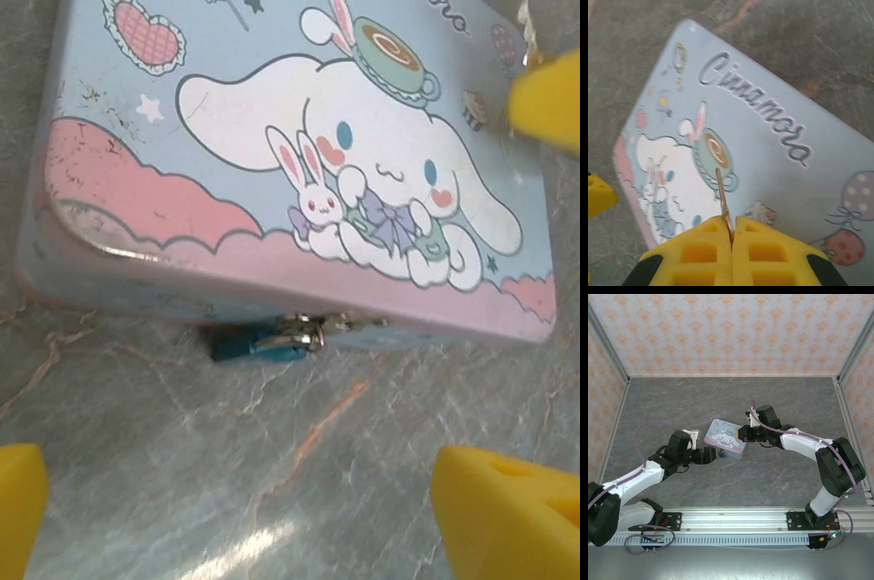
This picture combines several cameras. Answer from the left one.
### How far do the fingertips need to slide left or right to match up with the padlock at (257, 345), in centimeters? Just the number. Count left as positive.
-0.6

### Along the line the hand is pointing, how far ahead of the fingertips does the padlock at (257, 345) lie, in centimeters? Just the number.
6.4

